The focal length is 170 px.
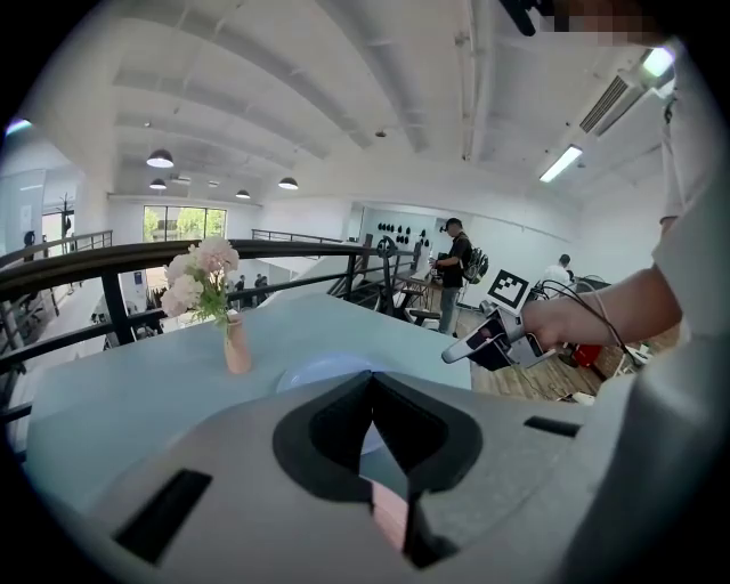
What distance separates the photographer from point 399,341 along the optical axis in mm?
593

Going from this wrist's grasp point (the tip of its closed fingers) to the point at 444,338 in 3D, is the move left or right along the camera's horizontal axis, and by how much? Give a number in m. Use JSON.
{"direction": "right", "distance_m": 0.308}

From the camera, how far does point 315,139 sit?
375.3 cm

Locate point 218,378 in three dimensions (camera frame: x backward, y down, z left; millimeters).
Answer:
(-286, 204, 335)

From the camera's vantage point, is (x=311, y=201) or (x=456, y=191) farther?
(x=311, y=201)

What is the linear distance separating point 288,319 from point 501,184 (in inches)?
185.53

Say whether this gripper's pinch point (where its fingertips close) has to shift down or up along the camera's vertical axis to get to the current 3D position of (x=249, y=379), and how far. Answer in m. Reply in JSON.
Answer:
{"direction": "down", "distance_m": 0.153}

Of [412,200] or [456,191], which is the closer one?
[456,191]

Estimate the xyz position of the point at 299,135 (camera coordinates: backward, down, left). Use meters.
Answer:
(-3.471, -4.022, 1.814)

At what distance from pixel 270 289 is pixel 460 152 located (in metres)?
4.79

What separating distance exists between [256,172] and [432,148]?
20.248ft

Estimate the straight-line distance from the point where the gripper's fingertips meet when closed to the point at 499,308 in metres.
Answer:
0.23

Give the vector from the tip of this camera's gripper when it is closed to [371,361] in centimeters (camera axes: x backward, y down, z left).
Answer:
(-29.6, 13.0, 0.0)

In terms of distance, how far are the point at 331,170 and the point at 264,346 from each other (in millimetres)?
5728

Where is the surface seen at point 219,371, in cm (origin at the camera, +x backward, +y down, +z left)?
(-30.3, 19.7, 34.7)

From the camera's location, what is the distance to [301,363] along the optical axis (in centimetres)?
36.1

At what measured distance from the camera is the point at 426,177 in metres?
3.66

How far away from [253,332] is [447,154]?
4937 mm

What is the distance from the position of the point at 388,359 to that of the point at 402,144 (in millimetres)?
4956

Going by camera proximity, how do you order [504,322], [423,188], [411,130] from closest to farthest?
1. [504,322]
2. [411,130]
3. [423,188]

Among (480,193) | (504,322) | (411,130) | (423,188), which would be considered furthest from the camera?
(423,188)

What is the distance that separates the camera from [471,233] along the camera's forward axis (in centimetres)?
356.0

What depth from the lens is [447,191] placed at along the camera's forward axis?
3517mm

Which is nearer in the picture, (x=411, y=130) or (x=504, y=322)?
(x=504, y=322)

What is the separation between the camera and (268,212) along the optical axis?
6.03 metres

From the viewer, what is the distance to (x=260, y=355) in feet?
1.30

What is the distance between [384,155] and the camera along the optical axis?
394.9 cm
